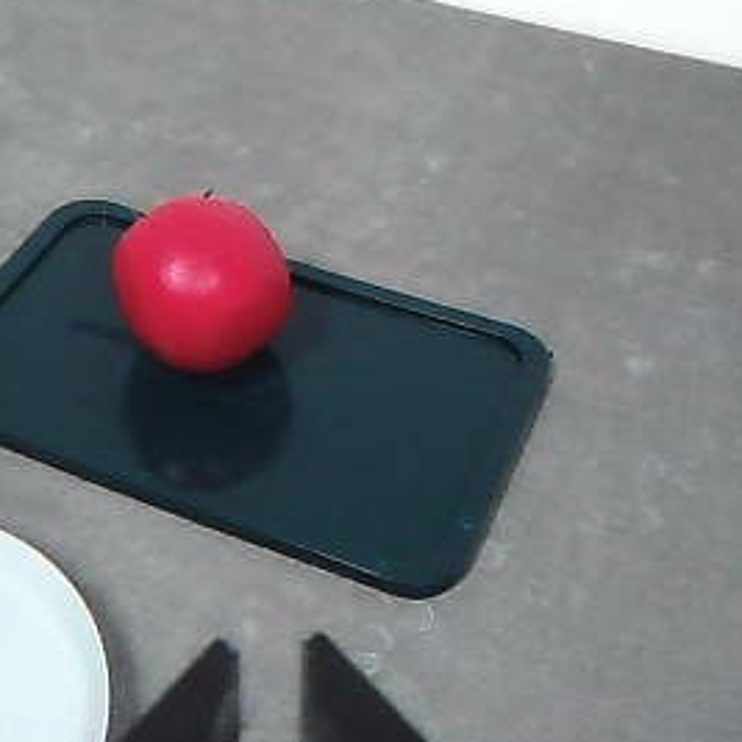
Prompt: Relative to the tomato at (201,279), which way is the tray at (357,451) in the photo: right or left?
Response: right

Prompt: Is the tomato at (201,279) narrow enough to fit in a gripper that opens to 10 cm? Return a boolean.
Response: true

Prompt: In the image, is the tray at (357,451) down or up with respect to the tomato at (201,279)?
Response: down

